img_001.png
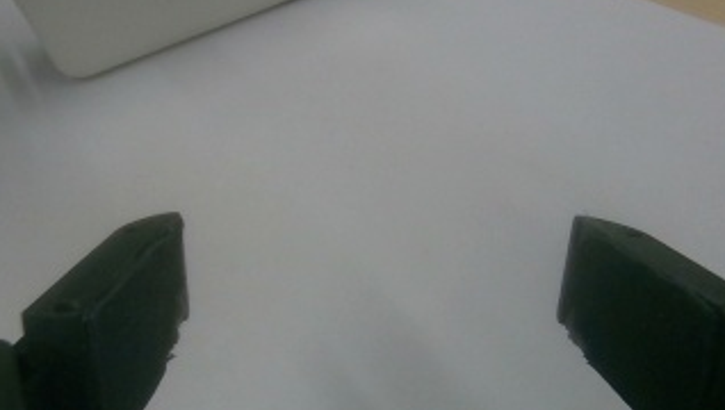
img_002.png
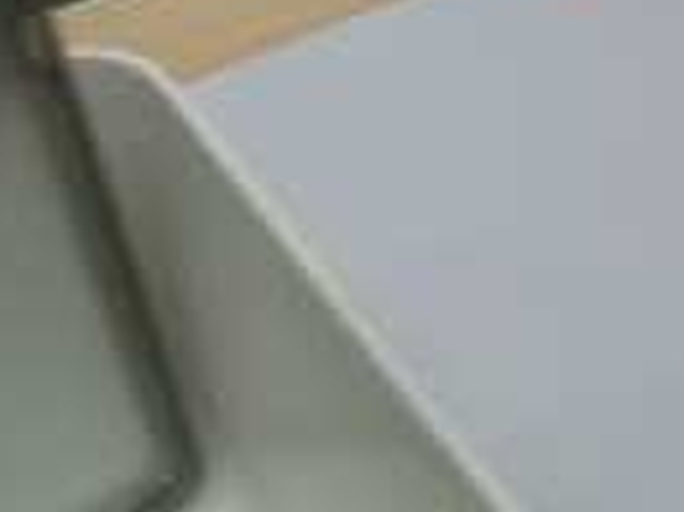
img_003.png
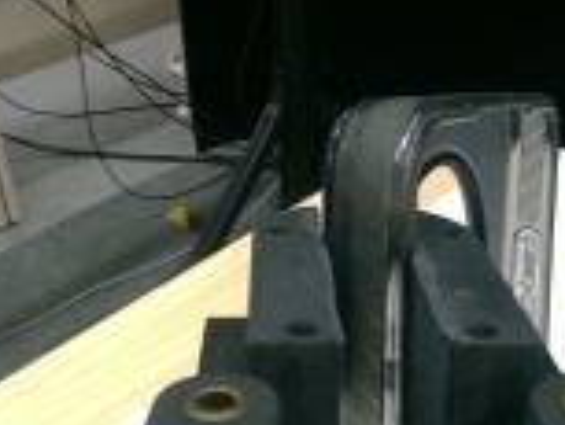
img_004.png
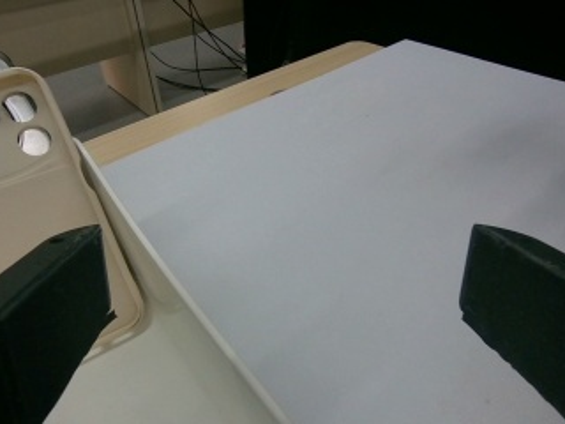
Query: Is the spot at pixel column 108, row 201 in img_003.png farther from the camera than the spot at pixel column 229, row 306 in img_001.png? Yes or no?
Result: yes
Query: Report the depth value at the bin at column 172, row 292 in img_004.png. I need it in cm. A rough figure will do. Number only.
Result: 16
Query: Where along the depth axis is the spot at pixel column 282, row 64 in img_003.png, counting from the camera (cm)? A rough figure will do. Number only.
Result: 155
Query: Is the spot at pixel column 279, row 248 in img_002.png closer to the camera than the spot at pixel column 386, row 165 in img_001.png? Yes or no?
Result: yes
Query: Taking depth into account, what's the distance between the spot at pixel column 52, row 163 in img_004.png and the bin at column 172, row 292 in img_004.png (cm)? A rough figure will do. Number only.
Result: 13
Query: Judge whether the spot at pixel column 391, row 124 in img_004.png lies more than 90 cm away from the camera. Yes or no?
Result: no
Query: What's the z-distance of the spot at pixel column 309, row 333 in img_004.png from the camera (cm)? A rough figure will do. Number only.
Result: 24
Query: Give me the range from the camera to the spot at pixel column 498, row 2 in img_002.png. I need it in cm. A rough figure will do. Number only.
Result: 42
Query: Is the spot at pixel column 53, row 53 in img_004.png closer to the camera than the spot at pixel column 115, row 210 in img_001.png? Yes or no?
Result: no
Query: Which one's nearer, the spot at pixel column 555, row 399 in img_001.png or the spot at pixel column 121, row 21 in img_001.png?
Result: spot at pixel column 555, row 399 in img_001.png
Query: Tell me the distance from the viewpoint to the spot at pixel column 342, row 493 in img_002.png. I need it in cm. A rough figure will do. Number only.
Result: 21
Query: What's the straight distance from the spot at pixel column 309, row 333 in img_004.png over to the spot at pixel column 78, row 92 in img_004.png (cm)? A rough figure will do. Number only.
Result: 219
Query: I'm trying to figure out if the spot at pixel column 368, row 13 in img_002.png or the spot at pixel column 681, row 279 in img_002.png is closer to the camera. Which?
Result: spot at pixel column 681, row 279 in img_002.png
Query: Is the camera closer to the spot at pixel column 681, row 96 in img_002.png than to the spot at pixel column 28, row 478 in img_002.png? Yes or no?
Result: no
